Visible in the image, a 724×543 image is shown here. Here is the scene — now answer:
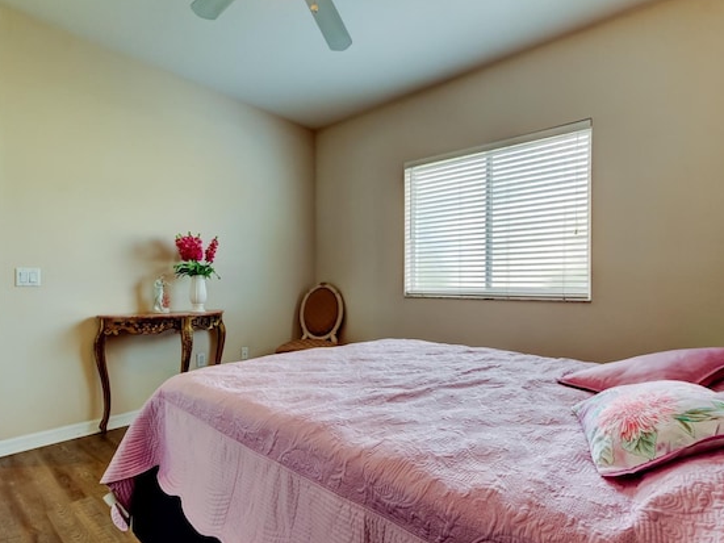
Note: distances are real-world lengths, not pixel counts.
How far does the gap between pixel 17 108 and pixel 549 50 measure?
333cm

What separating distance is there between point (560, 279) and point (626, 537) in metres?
2.33

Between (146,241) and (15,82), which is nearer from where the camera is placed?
(15,82)

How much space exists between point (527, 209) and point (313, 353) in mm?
1807

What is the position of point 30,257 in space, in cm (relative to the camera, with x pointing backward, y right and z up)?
(-254, -202, 9)

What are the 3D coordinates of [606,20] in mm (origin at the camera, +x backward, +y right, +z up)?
(-2476, 1464, 1503)

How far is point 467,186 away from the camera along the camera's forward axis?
316 cm

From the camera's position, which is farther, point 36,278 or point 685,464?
point 36,278

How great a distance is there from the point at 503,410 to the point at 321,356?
942 millimetres

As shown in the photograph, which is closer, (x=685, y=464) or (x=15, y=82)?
(x=685, y=464)

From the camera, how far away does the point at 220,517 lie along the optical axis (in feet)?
3.75

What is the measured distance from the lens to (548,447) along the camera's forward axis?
0.89 m

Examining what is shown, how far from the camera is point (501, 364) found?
179cm

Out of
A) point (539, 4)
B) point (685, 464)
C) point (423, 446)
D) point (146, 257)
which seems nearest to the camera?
point (685, 464)

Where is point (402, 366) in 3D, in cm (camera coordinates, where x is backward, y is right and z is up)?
(-177, 17, -40)

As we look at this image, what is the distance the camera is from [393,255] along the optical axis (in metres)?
3.59

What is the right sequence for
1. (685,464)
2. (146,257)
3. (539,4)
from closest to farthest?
1. (685,464)
2. (539,4)
3. (146,257)

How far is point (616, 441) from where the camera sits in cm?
78

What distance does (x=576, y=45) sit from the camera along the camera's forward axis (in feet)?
8.54

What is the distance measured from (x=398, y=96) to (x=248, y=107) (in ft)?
4.39

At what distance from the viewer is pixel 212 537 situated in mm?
1174

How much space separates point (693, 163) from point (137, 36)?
11.2ft

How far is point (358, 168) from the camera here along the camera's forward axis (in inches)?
152
